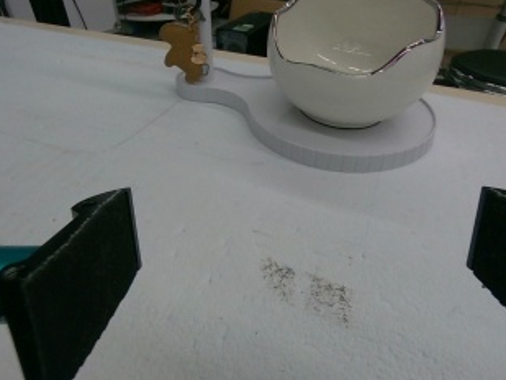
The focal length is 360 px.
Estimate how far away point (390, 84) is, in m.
0.240
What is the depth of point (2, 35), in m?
0.512
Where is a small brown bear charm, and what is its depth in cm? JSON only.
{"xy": [187, 49], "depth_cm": 32.9}
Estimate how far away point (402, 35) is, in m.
0.290
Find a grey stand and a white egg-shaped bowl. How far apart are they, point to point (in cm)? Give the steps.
Grey stand: at (344, 140), depth: about 27.9 cm
White egg-shaped bowl: at (357, 54), depth: about 32.3 cm
Offset in the image plane: about 8.7 cm
Depth offset = 32.3 - 27.9 = 4.4 cm
Straight-line distance = sqrt(offset in the image plane^2 + depth offset^2) = sqrt(8.7^2 + 4.4^2) = 9.7 cm
